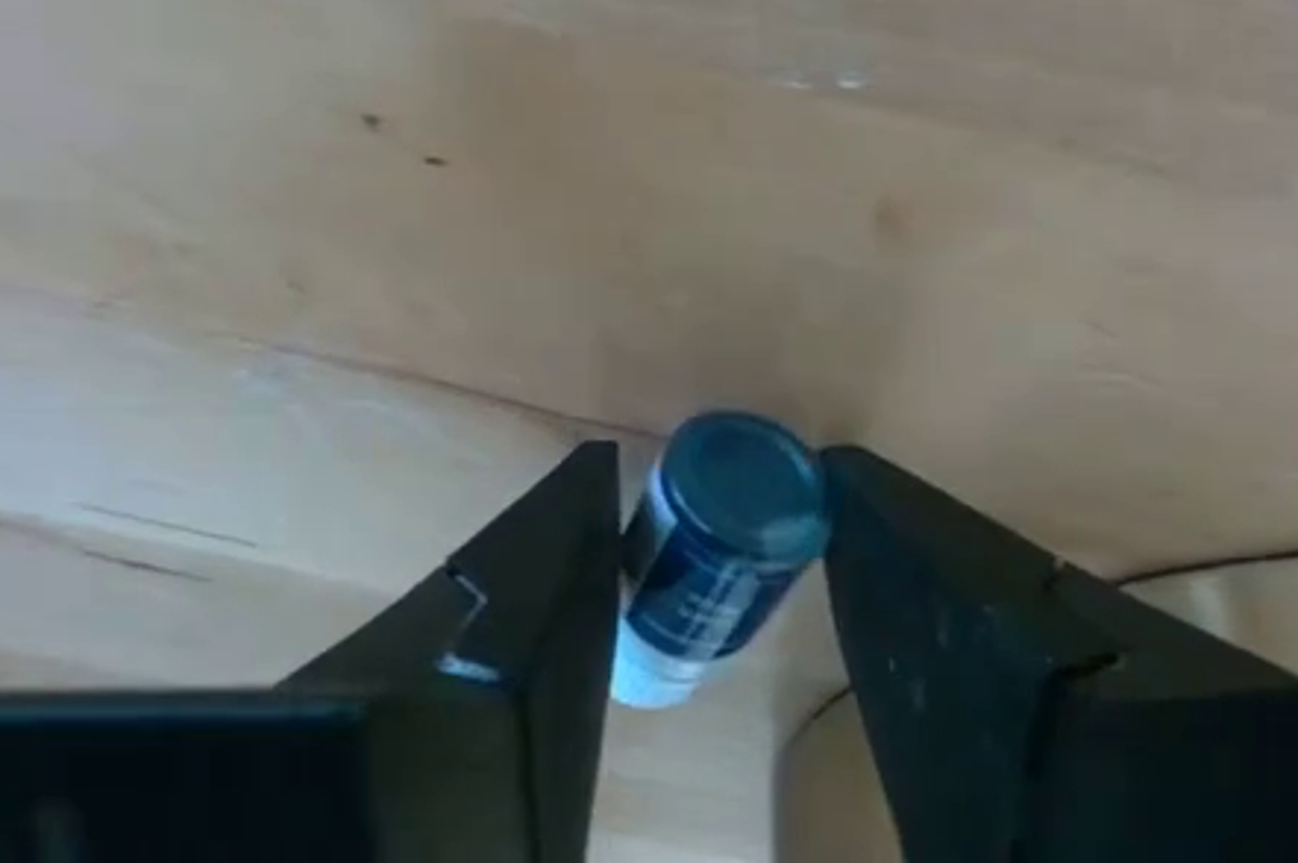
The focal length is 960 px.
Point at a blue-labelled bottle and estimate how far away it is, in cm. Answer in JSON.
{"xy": [709, 565], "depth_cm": 9.3}
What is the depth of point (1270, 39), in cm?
6.8
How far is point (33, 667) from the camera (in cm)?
16.3
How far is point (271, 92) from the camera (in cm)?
8.2
